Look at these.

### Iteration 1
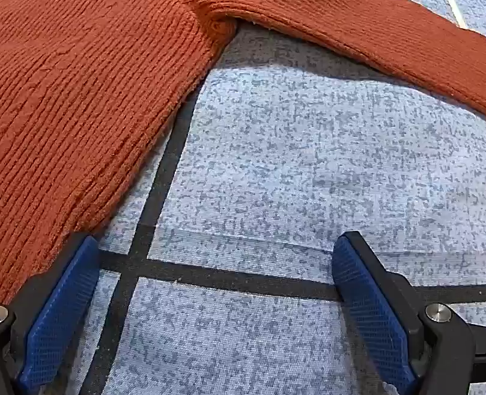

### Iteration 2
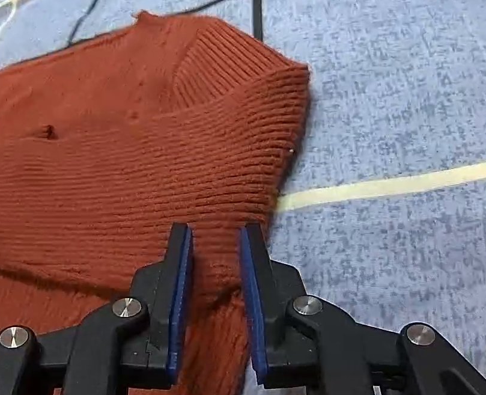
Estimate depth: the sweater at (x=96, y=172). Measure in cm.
17.2 cm
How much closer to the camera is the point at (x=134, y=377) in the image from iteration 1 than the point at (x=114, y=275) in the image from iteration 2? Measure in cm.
4.0 cm
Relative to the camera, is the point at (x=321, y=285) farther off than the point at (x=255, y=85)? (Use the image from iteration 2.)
no
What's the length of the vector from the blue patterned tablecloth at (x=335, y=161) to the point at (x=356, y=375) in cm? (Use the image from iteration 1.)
7.9 cm
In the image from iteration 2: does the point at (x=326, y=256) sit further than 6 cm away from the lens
yes
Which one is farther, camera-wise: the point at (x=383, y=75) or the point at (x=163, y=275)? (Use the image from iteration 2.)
the point at (x=383, y=75)
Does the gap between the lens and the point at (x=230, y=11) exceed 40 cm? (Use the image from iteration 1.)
no
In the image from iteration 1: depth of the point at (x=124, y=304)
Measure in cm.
11.0 cm
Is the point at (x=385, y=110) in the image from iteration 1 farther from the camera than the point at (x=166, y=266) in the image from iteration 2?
yes
